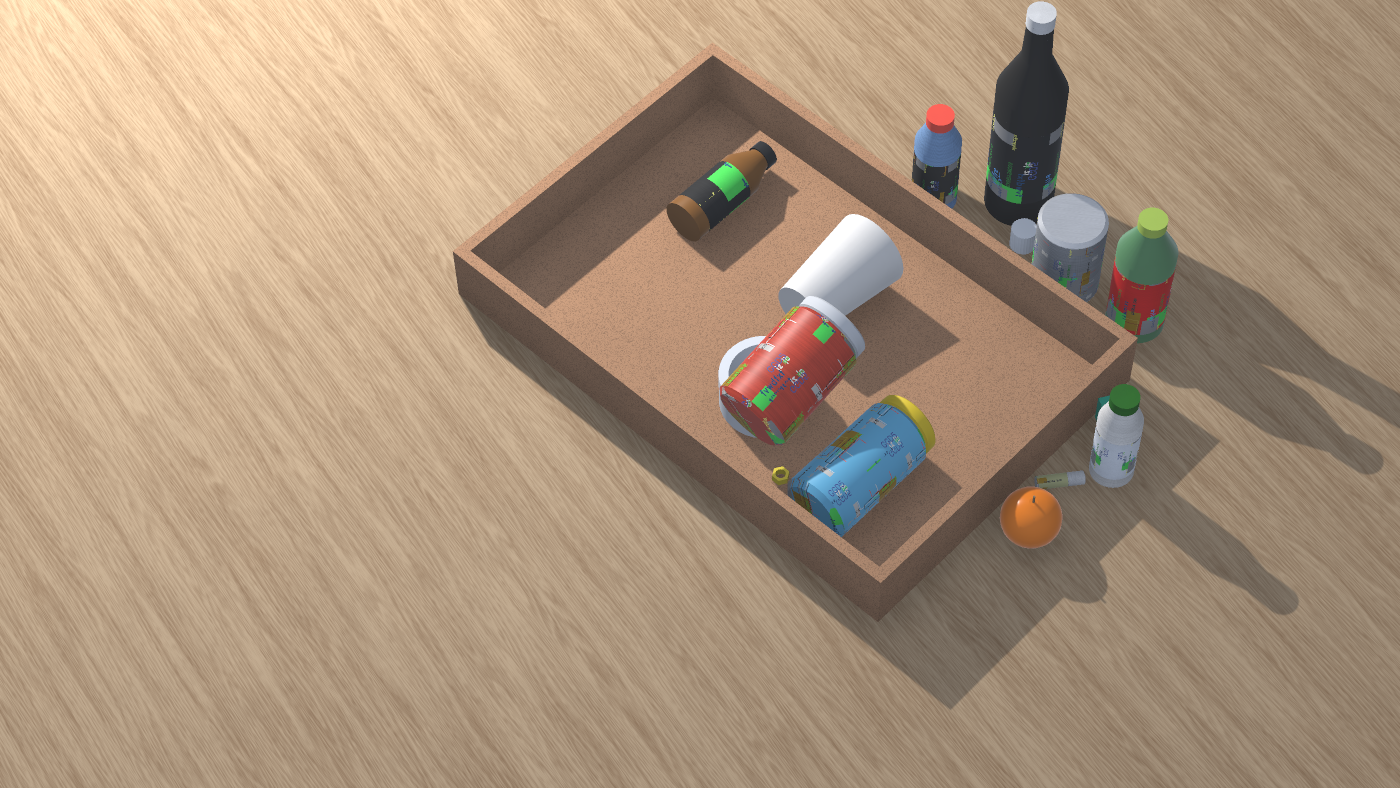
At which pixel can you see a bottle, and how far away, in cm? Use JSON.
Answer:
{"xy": [938, 155], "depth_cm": 299.8}

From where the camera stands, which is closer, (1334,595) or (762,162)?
(1334,595)

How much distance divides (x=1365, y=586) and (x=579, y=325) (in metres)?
0.858

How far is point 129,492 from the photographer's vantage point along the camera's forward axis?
113.66 inches

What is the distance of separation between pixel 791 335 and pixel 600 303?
0.943ft

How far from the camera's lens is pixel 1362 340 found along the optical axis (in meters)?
2.974

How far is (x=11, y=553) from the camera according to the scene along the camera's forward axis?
9.340 ft

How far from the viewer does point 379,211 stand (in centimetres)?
309.4

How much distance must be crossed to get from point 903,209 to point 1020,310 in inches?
6.67

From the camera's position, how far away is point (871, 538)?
283.8cm

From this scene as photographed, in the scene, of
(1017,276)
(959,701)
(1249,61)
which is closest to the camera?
(959,701)

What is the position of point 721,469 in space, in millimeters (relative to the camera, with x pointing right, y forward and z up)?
(22, 2824, -76)

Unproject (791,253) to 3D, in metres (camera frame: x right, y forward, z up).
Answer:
(0.099, 3.048, 0.152)

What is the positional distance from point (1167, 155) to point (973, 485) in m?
0.548

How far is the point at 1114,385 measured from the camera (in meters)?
2.920

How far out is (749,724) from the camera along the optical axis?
2.722 metres

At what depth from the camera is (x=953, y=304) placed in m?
3.005

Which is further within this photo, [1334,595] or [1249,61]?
[1249,61]
